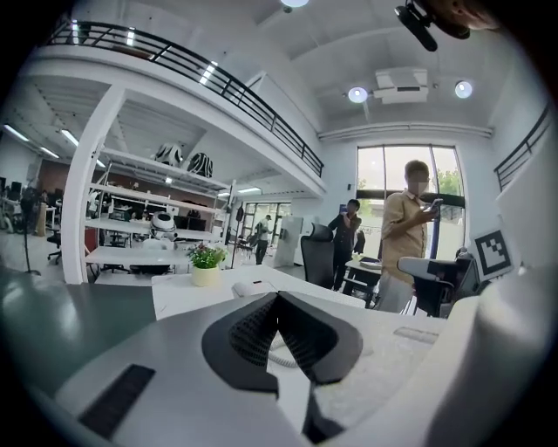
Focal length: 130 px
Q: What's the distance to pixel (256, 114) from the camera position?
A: roughly 2.19 meters
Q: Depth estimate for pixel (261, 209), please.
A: roughly 5.93 meters
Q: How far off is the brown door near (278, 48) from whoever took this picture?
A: not in view
